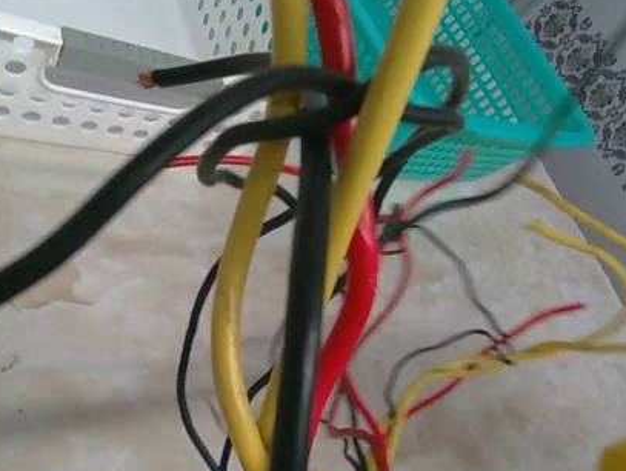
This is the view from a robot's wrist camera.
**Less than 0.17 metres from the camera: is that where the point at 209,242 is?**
no

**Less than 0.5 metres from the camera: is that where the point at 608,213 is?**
no

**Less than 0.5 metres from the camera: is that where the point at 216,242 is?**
yes

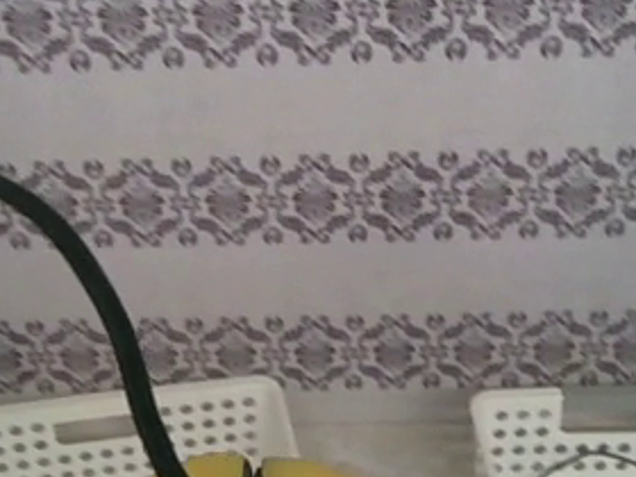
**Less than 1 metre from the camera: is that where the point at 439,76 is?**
yes

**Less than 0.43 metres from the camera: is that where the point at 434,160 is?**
no

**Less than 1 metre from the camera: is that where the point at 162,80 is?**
yes

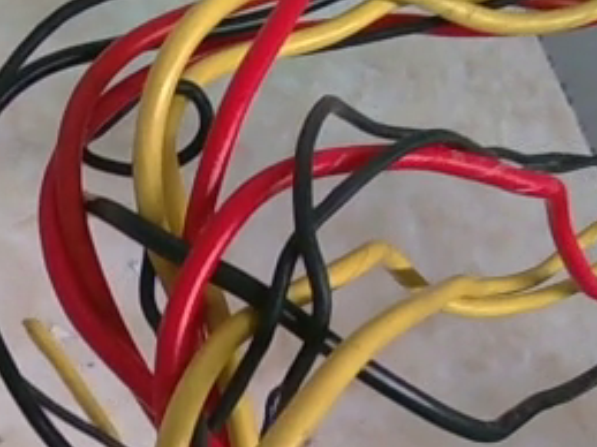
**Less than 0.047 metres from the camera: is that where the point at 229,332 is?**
no

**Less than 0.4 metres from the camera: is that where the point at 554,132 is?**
no

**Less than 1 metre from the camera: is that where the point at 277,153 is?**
yes

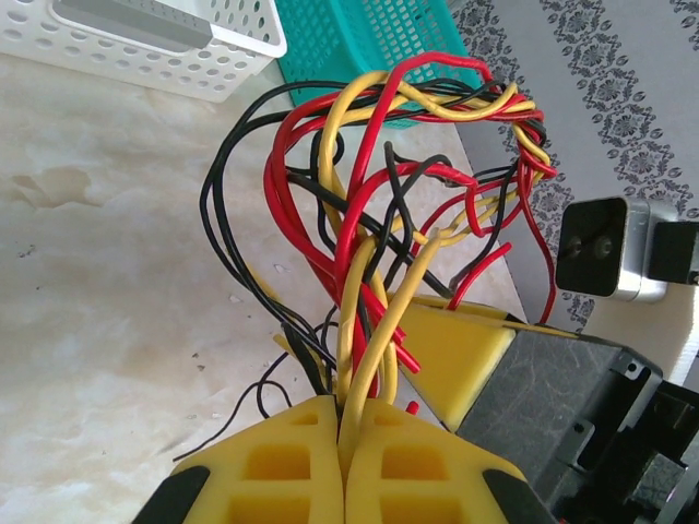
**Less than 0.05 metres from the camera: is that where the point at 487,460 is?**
no

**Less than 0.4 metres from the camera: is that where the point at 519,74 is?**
no

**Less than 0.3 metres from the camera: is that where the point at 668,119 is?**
no

